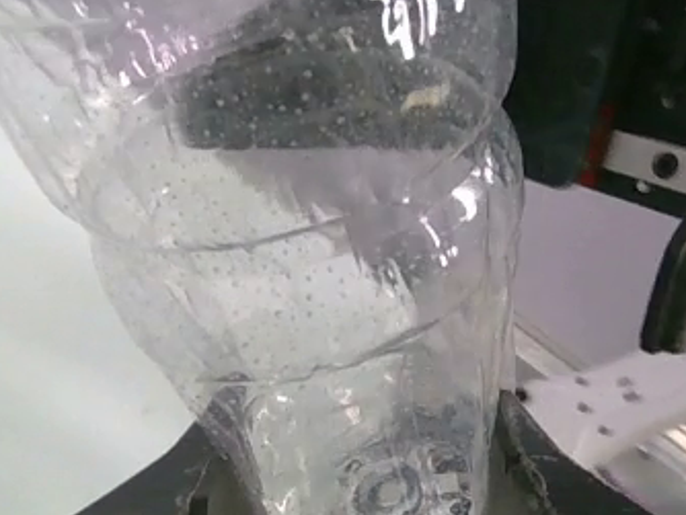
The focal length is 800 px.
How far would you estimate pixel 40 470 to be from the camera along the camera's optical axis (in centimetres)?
47.2

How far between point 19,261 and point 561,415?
0.374m

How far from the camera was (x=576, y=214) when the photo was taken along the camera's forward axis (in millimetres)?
767

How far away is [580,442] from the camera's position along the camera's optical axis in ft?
1.580

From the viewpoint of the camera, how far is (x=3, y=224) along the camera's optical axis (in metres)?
0.565

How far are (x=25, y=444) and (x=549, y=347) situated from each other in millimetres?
538

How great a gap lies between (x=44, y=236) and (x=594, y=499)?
54.4cm

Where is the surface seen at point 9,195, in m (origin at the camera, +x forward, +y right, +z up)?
(0.583, -0.236, 0.043)

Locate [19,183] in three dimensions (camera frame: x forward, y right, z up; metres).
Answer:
(0.595, -0.233, 0.052)

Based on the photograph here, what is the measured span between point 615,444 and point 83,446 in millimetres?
327

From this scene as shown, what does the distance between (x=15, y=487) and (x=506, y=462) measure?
42.5 centimetres

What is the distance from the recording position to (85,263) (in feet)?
1.906

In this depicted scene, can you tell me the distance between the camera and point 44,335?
1.733 ft

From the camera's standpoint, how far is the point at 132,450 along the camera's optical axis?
1.676ft

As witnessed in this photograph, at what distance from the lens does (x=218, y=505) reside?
0.294ft

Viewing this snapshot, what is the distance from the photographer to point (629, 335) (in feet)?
2.671

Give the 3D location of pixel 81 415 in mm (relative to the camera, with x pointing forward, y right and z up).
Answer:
(507, -164, -100)
